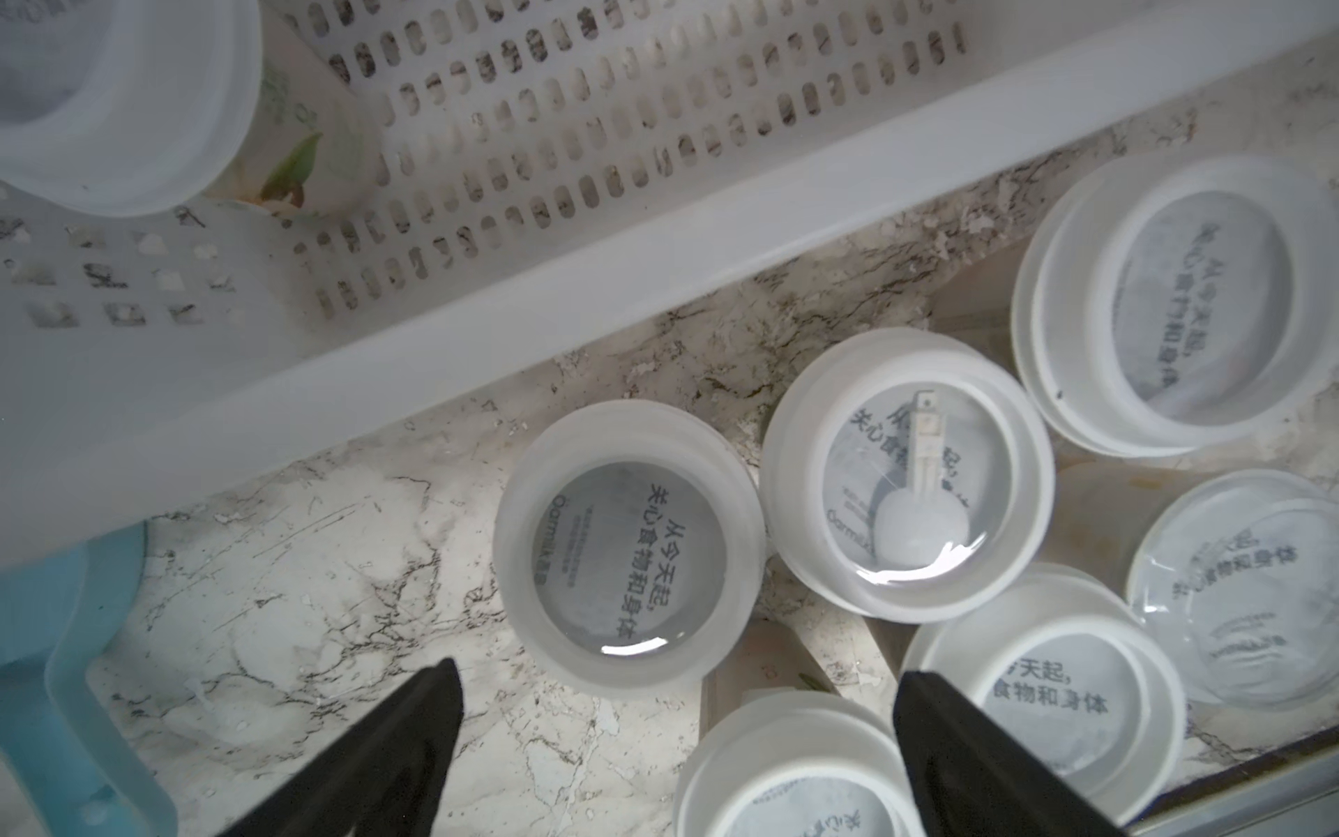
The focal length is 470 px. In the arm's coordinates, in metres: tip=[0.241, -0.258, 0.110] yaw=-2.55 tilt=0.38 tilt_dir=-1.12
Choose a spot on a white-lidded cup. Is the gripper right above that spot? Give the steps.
White-lidded cup: at (628, 543)
Spot straight below the gripper: (672, 639)
Error right in the image ≈ -0.010 m
Error up in the image ≈ 0.023 m
Image right, in the arm's axes = (cos(yaw), sin(yaw)) = (cos(-2.55), sin(-2.55)) = (-0.830, -0.558)
Image up, in the arm's axes = (-sin(yaw), cos(yaw)) = (0.558, -0.830)
Move = error right * image right + error up * image up = -0.010 * (-0.830, -0.558) + 0.023 * (0.558, -0.830) = (0.021, -0.014) m
New position = tip + move = (0.241, -0.258) + (0.021, -0.014) = (0.262, -0.272) m
Length of the move = sqrt(0.021^2 + (-0.014)^2) = 0.025 m
Lined up (within 0.02 m)? 0.025 >= 0.02, so no
